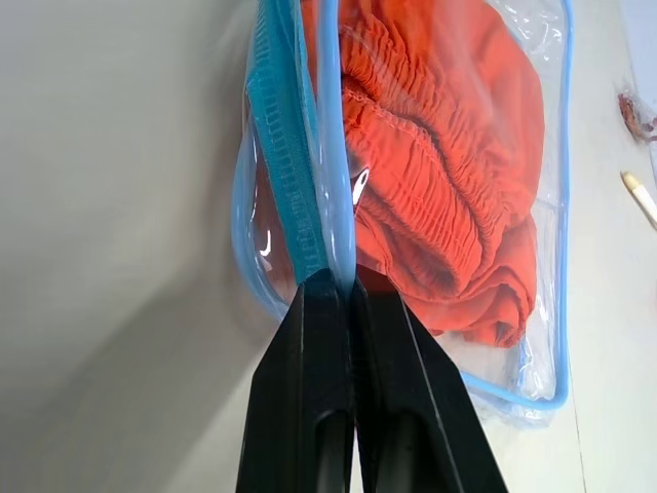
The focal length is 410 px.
depth of the spot at pixel [262, 50]
A rough figure will do.
about 4 inches
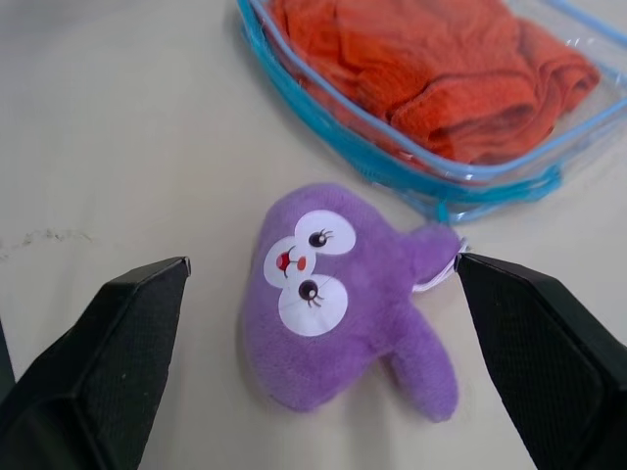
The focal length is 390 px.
depth of the spot at pixel [426, 346]
A rough figure will do.
about 6 inches
